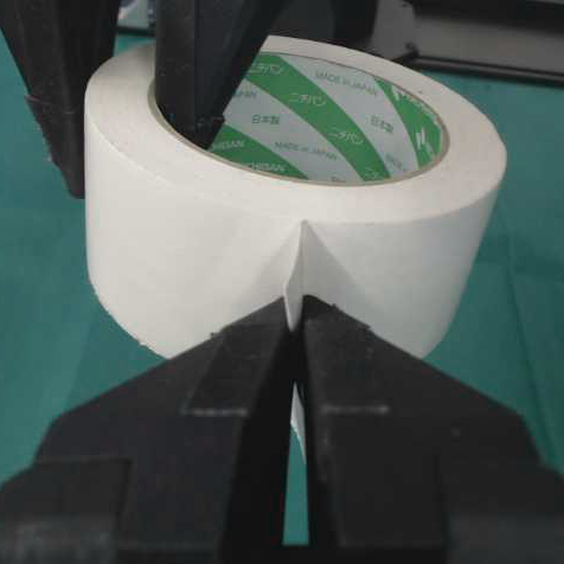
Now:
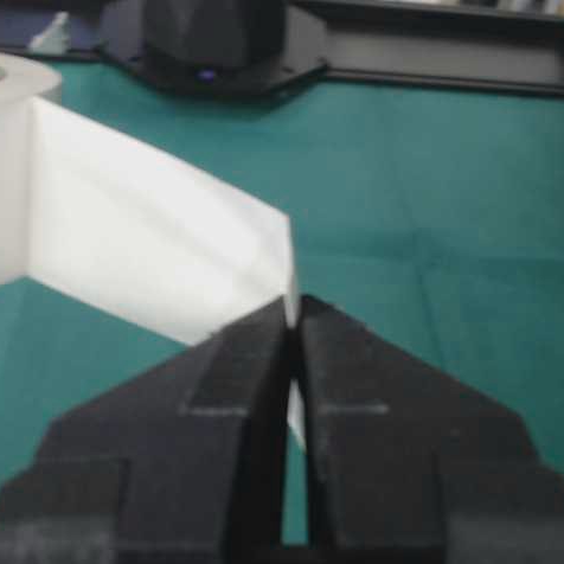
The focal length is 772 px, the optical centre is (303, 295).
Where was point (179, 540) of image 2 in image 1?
on the gripper
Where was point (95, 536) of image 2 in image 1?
on the gripper
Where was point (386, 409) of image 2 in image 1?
on the gripper
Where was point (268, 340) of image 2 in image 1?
on the gripper
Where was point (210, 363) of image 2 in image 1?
on the gripper
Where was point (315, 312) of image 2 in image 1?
on the gripper
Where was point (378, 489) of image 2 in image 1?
on the gripper
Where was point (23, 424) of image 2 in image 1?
hidden
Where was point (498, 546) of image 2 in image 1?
on the gripper
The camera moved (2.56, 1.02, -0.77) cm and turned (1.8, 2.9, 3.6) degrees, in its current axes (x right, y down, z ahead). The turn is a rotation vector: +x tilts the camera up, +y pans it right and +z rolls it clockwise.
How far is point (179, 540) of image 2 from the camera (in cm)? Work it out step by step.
Same point in image 1: it moves with the camera, so can't triangulate
Depth: about 6.7 cm
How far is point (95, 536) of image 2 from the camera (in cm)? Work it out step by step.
Same point in image 1: it moves with the camera, so can't triangulate
Depth: about 6.7 cm
